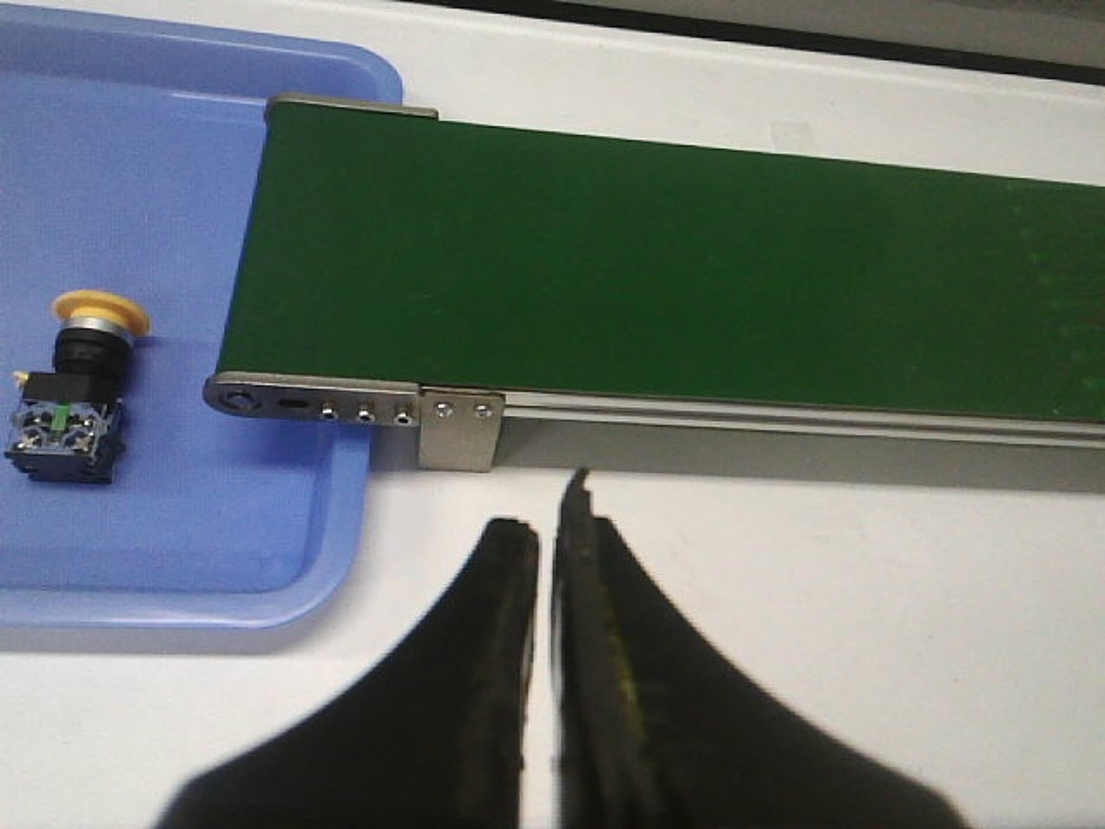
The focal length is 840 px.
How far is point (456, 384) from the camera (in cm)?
33.1
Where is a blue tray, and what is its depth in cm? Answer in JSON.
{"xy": [225, 525], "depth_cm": 35.6}
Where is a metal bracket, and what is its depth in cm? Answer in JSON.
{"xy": [461, 422], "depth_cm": 34.8}
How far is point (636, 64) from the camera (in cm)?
55.7
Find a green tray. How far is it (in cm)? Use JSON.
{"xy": [496, 272], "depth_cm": 36.3}
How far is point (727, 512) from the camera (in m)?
0.403
